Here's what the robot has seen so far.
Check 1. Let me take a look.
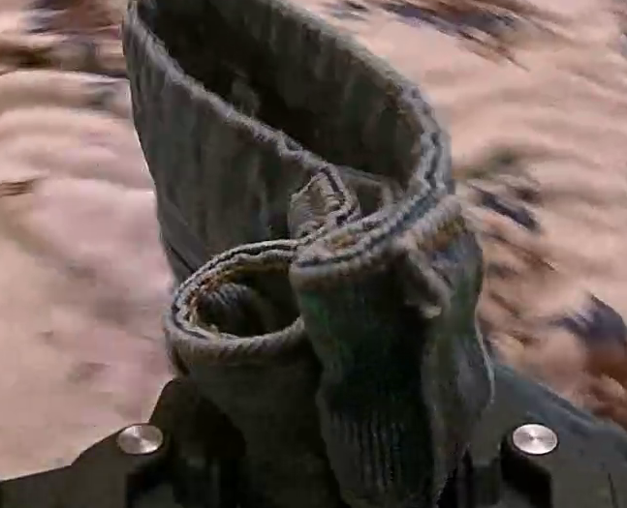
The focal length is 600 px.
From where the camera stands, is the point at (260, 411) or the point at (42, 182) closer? The point at (260, 411).
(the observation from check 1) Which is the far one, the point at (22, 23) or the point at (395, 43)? The point at (395, 43).
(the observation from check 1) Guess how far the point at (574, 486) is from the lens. 7.1 centimeters.
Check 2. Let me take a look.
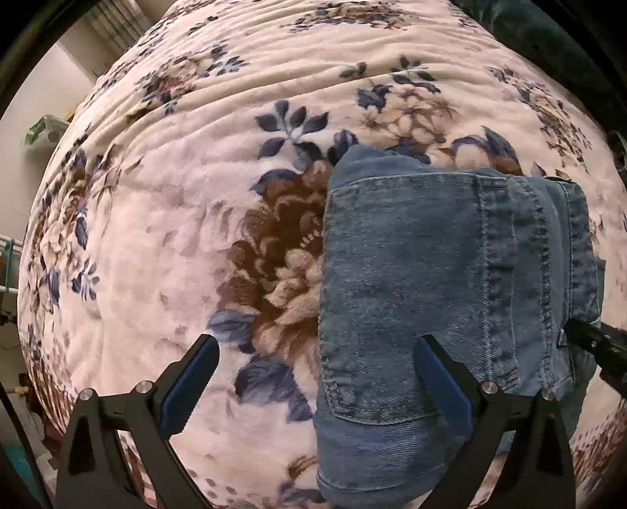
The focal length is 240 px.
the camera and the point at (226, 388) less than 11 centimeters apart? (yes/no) No.
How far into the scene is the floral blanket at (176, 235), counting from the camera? 18.1 centimeters.
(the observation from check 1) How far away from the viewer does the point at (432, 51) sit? 51.2 centimeters.
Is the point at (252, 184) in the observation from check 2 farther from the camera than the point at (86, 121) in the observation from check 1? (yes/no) No.
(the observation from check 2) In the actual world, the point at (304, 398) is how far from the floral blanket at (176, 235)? 16.6 centimeters.
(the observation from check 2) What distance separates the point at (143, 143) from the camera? 21.0 centimeters.
